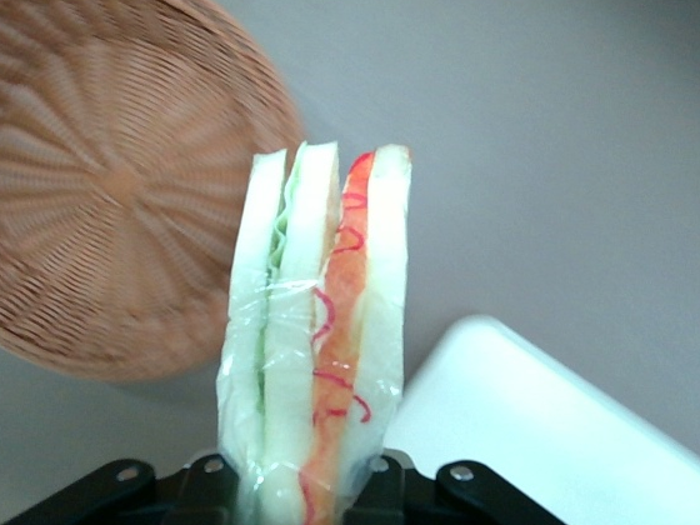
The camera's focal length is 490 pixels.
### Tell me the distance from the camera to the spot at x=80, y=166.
38cm.

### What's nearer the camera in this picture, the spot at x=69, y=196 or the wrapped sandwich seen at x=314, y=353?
The wrapped sandwich seen at x=314, y=353.

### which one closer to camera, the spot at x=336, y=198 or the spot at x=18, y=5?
The spot at x=336, y=198.

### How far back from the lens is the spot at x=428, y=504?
11cm.

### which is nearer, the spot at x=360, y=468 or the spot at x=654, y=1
The spot at x=360, y=468.

